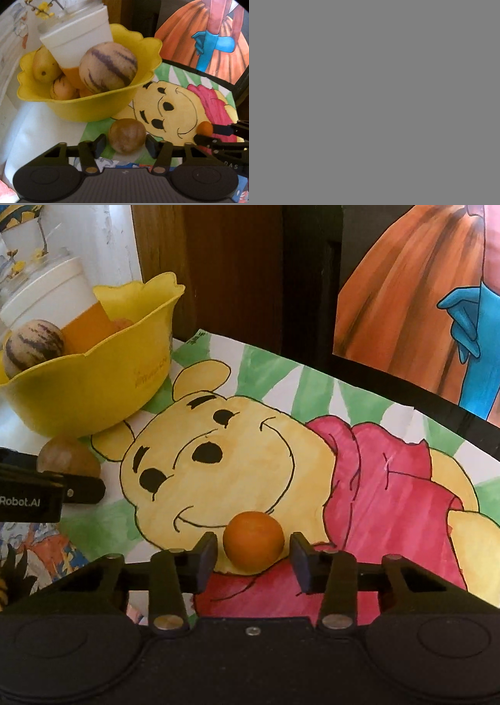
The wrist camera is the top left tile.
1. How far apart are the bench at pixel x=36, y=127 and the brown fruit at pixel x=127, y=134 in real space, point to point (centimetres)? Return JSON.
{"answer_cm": 16.3}
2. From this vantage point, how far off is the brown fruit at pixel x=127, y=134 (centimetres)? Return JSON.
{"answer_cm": 12.7}
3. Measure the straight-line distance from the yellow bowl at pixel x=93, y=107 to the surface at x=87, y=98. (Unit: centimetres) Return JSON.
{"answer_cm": 3.0}
